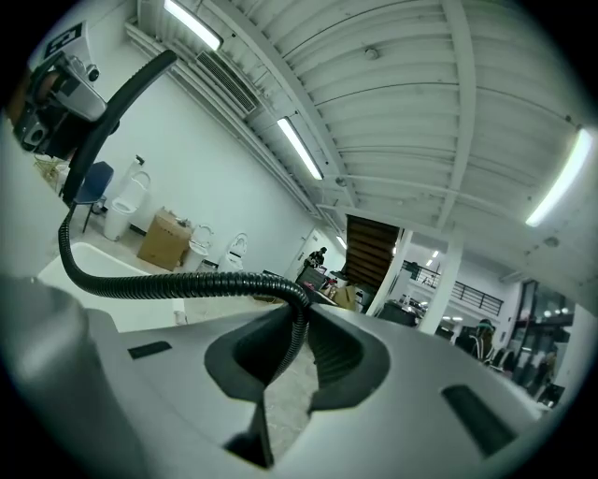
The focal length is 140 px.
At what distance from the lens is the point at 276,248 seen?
378.1 cm

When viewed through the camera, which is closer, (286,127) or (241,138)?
(286,127)

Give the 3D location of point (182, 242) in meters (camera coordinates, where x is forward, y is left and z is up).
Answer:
(1.606, 1.615, -0.070)

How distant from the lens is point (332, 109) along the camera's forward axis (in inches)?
52.93

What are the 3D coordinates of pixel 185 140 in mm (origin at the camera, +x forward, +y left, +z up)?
(1705, 1945, 1638)

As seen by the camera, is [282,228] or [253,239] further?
[282,228]

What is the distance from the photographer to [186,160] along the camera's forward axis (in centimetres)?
183.7

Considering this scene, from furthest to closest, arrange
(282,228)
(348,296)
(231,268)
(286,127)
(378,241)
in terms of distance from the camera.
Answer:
(282,228), (378,241), (231,268), (348,296), (286,127)

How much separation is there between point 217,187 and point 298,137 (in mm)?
1743

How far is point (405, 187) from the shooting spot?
178.0cm

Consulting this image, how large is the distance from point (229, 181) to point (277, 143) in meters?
1.226

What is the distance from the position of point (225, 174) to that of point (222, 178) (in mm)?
90

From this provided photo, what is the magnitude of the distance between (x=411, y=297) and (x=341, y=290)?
6357mm

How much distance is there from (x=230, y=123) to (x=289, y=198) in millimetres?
2150

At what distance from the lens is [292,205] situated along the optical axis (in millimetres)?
3755

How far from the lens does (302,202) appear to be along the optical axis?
377.5 centimetres

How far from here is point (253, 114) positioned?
1.997 meters

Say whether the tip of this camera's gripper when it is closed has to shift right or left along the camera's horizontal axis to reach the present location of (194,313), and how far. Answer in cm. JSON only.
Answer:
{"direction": "left", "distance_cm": 121.9}

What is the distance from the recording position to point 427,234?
194.6 cm

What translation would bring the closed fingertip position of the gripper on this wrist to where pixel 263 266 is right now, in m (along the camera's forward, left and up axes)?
(3.565, 0.973, -0.709)

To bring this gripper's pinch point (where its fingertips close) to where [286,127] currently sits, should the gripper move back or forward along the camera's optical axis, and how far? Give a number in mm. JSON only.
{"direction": "forward", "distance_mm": 1440}

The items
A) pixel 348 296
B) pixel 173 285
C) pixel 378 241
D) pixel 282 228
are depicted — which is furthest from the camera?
pixel 282 228

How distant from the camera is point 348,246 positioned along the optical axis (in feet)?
12.590

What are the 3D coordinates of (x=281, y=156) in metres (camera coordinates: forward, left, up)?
(2.855, 0.416, 1.788)

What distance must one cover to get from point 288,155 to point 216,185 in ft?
5.134

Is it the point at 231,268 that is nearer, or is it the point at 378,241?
the point at 231,268

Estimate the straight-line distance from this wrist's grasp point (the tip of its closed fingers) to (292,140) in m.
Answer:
2.141
